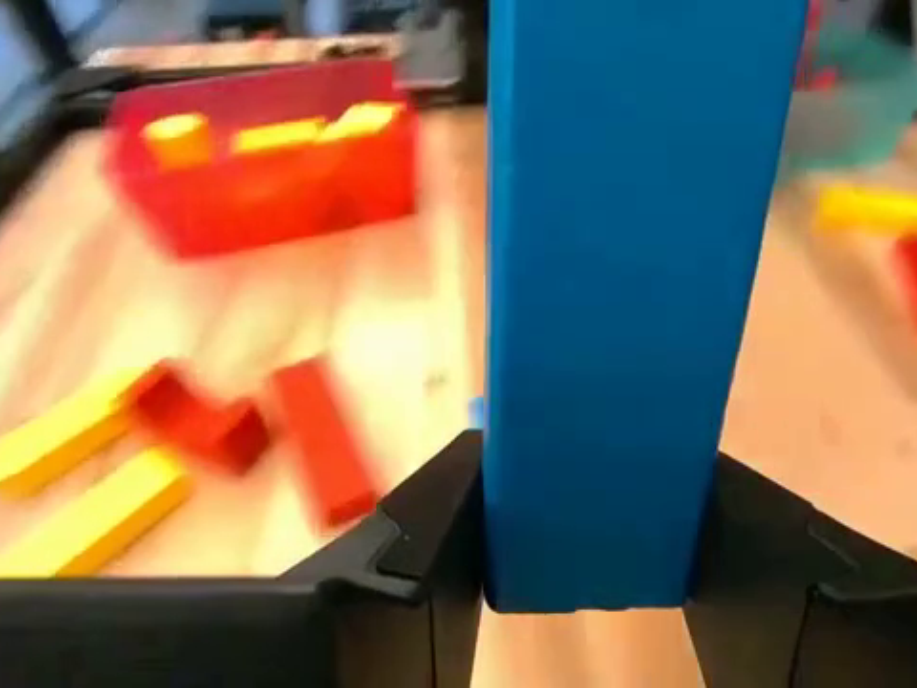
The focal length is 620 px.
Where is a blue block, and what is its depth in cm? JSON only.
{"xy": [639, 86], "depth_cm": 6.0}
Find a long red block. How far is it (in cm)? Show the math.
Location: (337, 484)
Endpoints: (297, 450), (352, 434)
Size in pixels = sqrt((352 - 297)^2 + (450 - 434)^2) = 57 px
Physical size ≈ 2.5 cm
Depth = focal length * physical size / size in pixels = 620 * 2.5 / 57 = 27.2 cm
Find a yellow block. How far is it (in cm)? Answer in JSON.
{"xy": [75, 543], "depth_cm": 24.6}
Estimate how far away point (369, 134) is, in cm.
37.7
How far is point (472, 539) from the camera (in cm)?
7.9
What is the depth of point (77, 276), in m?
0.385
